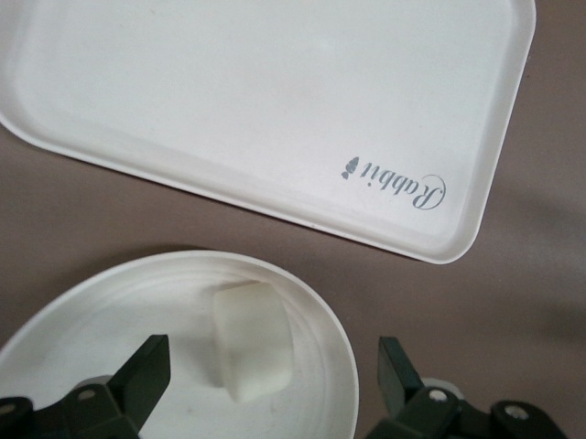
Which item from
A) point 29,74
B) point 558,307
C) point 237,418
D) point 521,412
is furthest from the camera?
point 558,307

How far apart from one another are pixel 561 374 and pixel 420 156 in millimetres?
268

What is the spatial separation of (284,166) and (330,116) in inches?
1.75

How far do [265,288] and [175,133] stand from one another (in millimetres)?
99

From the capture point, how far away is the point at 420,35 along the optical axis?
0.242 metres

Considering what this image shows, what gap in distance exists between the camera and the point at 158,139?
0.613 ft

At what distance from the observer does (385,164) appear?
0.789ft

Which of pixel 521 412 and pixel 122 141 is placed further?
pixel 122 141

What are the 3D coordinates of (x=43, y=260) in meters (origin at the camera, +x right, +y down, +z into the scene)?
(-0.127, 0.019, 0.177)

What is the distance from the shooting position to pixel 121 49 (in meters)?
0.177

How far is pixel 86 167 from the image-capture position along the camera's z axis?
17.9 cm

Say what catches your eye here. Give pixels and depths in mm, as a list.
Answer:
- small pale bun [252, 353]: 180 mm
- plate [101, 347]: 187 mm
- tray [230, 110]: 199 mm

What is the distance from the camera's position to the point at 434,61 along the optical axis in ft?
0.814

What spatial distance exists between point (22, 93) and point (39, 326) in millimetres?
109

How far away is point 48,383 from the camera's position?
178mm

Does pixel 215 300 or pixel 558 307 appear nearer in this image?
pixel 215 300

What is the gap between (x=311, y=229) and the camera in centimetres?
22.8

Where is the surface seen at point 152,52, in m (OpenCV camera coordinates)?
(-0.074, -0.089, 0.182)
